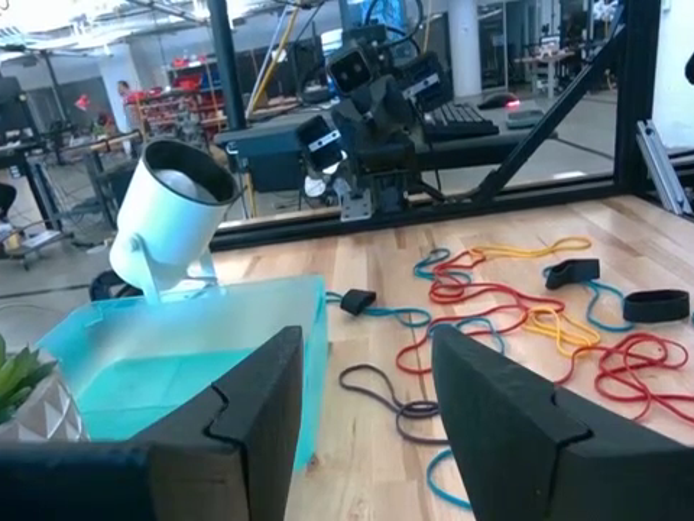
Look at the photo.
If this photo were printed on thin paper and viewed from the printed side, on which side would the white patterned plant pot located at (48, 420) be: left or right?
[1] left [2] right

1

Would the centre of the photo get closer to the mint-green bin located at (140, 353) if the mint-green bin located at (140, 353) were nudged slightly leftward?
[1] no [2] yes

1

